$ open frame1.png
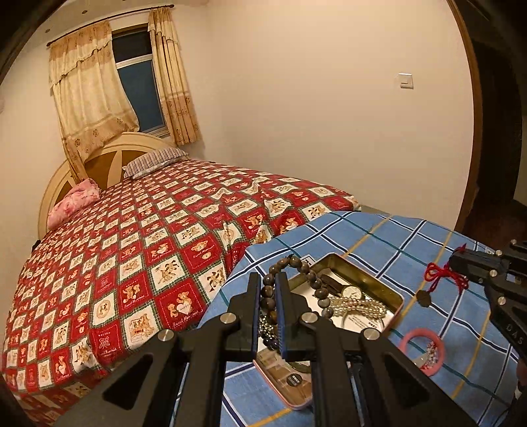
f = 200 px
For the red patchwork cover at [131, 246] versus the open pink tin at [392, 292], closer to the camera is the open pink tin.
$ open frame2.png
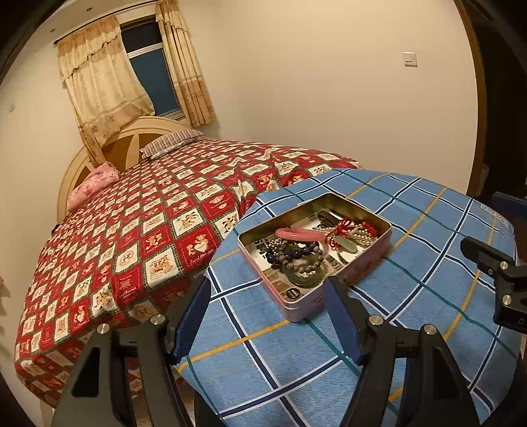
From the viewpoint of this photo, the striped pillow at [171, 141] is 165.9 cm away.
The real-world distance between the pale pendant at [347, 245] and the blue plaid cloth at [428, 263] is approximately 14.3 cm.
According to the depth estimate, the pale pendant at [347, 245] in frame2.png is 29.9 cm from the camera.
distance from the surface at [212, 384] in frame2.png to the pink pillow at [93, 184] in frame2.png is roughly 184.1 cm
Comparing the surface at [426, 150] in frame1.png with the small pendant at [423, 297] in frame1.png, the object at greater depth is the surface at [426, 150] in frame1.png.
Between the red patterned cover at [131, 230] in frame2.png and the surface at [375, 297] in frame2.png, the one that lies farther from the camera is the red patterned cover at [131, 230] in frame2.png.
